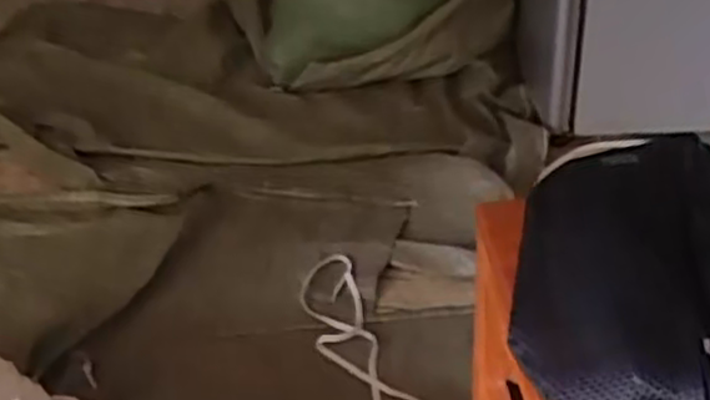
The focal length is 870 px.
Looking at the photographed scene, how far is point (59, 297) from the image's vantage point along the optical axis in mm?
1263

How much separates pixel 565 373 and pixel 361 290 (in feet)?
2.651

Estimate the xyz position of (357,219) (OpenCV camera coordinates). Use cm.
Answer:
(0.4, 3.3, 143.8)

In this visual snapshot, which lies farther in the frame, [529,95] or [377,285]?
[529,95]

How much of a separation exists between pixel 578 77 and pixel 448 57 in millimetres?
395

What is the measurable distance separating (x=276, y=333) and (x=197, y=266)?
181mm

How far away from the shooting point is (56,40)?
6.264ft

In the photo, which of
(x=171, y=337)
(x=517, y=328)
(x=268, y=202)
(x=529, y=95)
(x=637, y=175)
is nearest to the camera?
(x=517, y=328)

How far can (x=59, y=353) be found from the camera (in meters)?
1.185

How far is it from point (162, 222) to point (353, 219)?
314 millimetres

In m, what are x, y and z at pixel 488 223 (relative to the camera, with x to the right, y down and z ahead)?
(0.103, 0.019, 0.690)

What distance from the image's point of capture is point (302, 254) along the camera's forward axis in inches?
52.98

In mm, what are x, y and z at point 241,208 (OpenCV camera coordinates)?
(-191, 15, 1459)

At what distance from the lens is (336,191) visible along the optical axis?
1.495 metres

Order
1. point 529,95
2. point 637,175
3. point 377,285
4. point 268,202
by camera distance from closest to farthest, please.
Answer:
point 637,175, point 377,285, point 268,202, point 529,95

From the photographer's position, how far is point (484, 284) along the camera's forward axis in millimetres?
697

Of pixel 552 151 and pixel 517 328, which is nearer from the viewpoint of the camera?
pixel 517 328

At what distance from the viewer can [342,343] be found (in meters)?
1.178

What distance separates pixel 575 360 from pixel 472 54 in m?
1.385

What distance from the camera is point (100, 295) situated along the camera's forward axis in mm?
1235

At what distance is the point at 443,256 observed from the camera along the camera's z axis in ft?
4.327

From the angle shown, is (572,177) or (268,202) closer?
(572,177)

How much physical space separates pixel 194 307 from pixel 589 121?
790mm
